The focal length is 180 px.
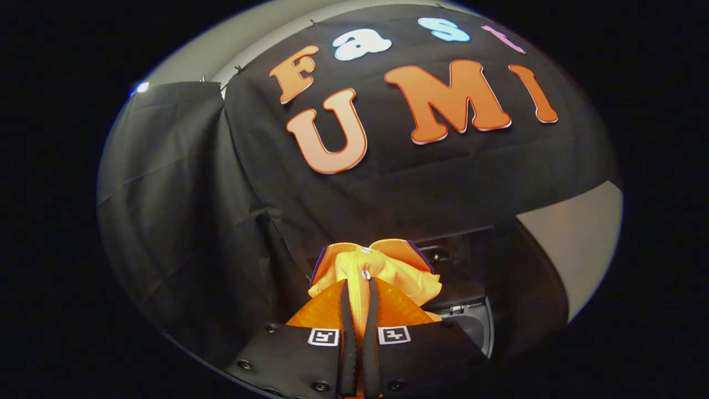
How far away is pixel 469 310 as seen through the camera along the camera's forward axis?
0.351m

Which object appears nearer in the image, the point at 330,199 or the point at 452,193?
the point at 452,193

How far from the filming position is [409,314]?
82 millimetres

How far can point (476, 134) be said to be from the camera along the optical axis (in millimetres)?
472

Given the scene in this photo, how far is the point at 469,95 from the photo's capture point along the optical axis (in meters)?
0.422

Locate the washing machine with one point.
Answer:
(471, 261)

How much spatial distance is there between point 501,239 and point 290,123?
3.461ft

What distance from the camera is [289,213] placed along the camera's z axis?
0.799 meters

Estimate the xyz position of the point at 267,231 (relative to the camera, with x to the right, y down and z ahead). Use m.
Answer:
(-0.437, 0.161, 0.760)

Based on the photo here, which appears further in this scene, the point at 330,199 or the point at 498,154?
the point at 330,199

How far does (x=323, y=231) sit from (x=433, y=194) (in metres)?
0.511

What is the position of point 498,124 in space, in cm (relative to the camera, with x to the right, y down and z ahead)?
(49.9, -31.9, 42.4)

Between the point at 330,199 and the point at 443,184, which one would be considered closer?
the point at 443,184

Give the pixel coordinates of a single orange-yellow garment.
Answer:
[382, 272]

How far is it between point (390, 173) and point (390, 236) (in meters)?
0.287

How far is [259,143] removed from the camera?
72.2 centimetres

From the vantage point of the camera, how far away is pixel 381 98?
530 mm

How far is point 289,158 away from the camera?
2.411ft

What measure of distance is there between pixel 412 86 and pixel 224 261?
3.618ft
